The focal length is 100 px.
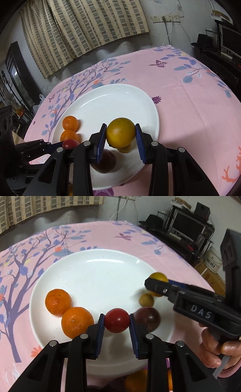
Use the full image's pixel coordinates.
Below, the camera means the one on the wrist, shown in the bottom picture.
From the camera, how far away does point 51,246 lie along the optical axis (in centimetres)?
25.8

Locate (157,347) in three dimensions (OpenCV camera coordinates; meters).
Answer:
(0.027, 0.039, 0.064)

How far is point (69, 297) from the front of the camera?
0.146 meters

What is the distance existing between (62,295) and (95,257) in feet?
0.437

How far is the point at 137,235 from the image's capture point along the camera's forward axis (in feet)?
1.305

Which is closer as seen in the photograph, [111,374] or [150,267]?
[111,374]

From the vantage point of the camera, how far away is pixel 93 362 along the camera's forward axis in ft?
0.363

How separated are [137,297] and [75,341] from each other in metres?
0.149

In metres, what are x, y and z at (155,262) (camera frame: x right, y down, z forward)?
(0.107, -0.094, 0.286)

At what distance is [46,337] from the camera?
0.105m

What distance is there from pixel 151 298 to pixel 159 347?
0.387 ft

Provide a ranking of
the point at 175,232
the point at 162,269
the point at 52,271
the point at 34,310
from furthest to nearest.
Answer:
the point at 175,232 → the point at 162,269 → the point at 52,271 → the point at 34,310

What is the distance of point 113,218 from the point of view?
841 mm

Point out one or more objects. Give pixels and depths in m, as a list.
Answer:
- dark rack [185,230]: 0.930 m

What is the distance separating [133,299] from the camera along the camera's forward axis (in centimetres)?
19.4

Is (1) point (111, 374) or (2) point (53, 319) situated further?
(2) point (53, 319)

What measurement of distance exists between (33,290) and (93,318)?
11.8 cm

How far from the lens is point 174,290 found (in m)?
0.103
